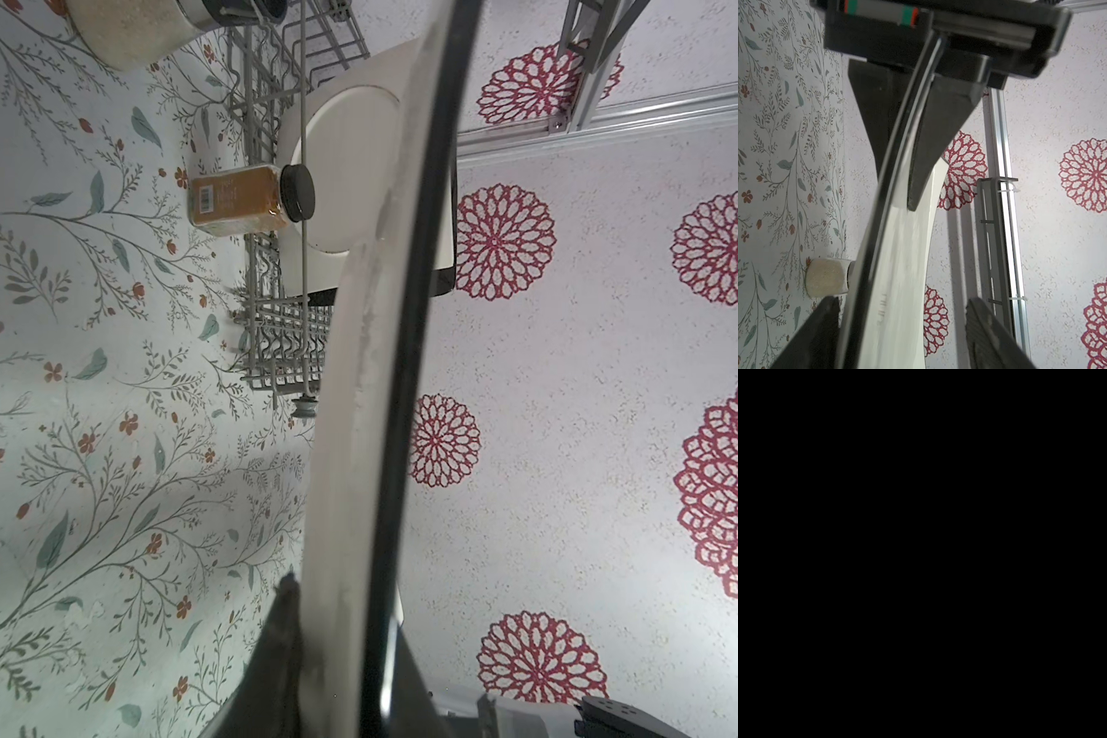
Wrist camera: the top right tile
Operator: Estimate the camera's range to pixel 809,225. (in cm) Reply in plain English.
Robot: Pixel 809,225 is at a depth of 43.3 centimetres.
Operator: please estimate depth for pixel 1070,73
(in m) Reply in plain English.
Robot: The estimated depth of pixel 1070,73 from the camera is 0.649 metres.
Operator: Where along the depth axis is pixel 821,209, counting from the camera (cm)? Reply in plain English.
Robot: The z-distance from the camera to pixel 821,209 is 47.9 centimetres.
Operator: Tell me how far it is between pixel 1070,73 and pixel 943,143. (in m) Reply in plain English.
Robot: Going straight from pixel 1070,73 to pixel 943,143 covers 0.700 metres.
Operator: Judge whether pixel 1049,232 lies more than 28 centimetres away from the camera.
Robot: Yep
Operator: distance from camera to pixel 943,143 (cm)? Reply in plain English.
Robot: From the lens, pixel 943,143 is about 11.6 centimetres away.
